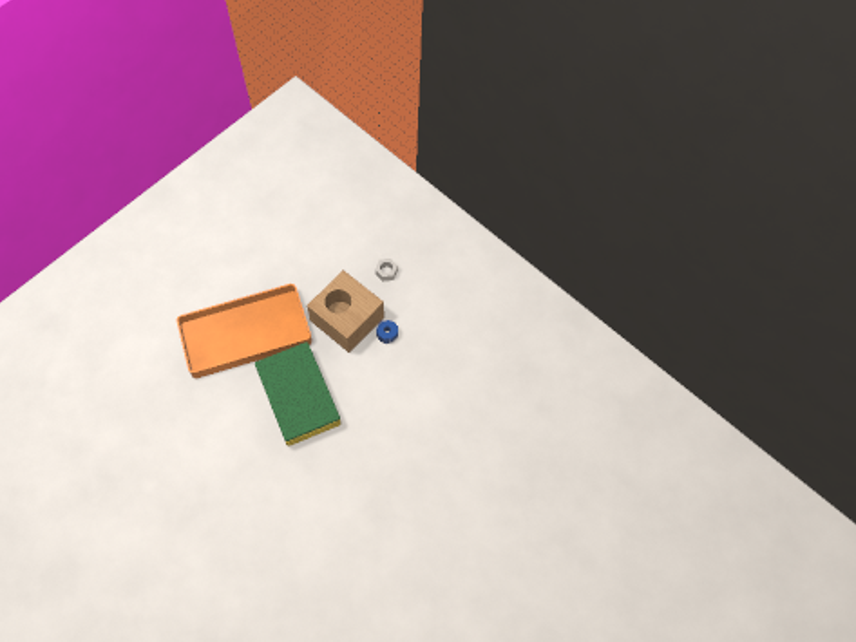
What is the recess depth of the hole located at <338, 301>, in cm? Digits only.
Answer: 3.4
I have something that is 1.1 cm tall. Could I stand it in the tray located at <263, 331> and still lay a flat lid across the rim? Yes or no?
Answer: yes
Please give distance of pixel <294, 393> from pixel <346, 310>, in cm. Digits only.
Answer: 13.3
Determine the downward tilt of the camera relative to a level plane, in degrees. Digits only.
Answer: 65
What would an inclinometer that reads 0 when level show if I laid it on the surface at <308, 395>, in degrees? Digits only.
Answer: 0
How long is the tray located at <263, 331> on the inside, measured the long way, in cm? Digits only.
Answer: 15.2
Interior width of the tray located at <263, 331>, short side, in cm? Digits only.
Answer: 7.8
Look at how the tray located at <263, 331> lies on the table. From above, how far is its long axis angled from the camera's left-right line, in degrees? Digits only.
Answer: 19
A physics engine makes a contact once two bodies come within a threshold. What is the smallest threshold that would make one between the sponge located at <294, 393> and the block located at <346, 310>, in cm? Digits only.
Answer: 3.0
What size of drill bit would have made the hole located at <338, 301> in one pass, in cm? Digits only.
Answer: 3.3
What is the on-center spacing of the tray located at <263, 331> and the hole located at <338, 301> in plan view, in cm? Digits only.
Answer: 12.2
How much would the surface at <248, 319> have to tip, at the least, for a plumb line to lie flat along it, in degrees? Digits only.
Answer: 90
